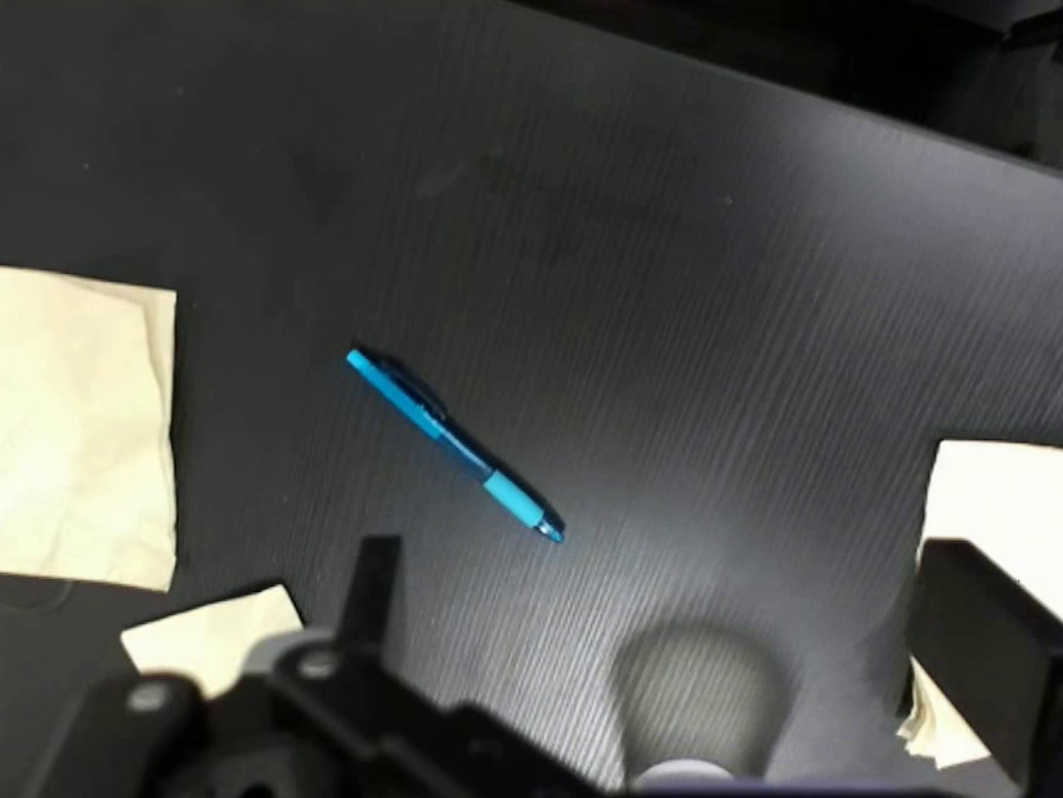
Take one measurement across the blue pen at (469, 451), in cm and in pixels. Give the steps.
Physical span ≈ 13.6 cm
Endpoints: (356, 348), (563, 537)
Apparent span = √((563 − 356)² + (537 − 348)²) = 280 px
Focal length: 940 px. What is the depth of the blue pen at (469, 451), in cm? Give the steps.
Distance = focal length × physical span / apparent span = 940 × 13.6 / 280 = 45.7 cm
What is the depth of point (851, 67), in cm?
107.1
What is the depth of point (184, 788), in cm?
9.7
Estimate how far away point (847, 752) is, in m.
0.492
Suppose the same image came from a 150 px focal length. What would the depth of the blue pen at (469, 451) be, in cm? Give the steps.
Distance = focal length × physical span / apparent span = 150 × 13.6 / 280 = 7.3 cm
